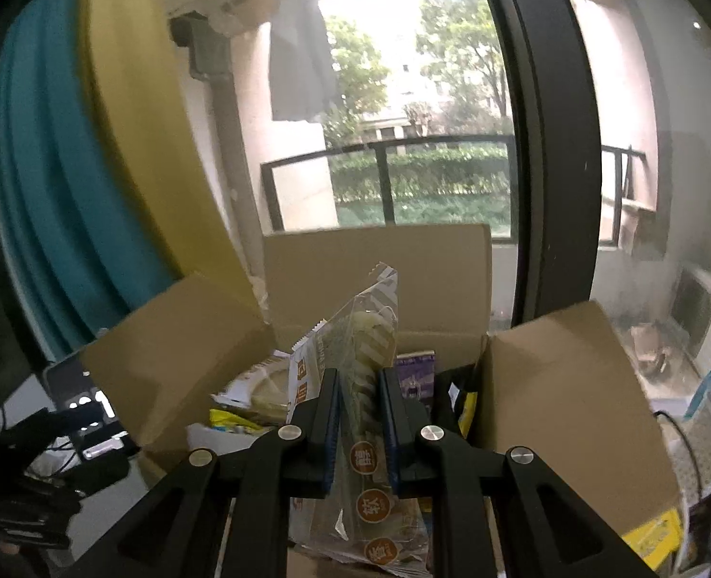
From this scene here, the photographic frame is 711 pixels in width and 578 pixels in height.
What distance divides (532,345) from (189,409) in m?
0.327

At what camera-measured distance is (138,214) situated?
0.837 feet

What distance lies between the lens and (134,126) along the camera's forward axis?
0.691ft

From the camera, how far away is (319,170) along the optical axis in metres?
1.656

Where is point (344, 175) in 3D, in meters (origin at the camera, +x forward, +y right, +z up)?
(1.647, -0.064, 0.664)

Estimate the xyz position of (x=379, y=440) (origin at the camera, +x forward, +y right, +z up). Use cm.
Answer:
(9.2, 0.8, -5.2)

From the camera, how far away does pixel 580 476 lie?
10.0 cm

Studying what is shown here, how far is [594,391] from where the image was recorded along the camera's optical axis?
0.455 ft

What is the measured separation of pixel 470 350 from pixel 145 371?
336mm

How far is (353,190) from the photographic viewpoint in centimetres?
167.1

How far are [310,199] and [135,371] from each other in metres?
1.667

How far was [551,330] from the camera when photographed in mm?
215

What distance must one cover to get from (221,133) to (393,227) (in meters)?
1.690

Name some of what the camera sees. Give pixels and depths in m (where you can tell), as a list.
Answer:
- clear bread packet (367, 348)
- yellow packet (655, 540)
- open cardboard box (438, 280): 0.286 m

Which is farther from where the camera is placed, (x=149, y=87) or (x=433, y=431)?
(x=149, y=87)

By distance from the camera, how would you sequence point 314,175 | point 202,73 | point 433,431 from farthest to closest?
point 314,175, point 202,73, point 433,431

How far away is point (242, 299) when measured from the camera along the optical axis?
35.3 centimetres

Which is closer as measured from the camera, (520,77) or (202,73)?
(520,77)
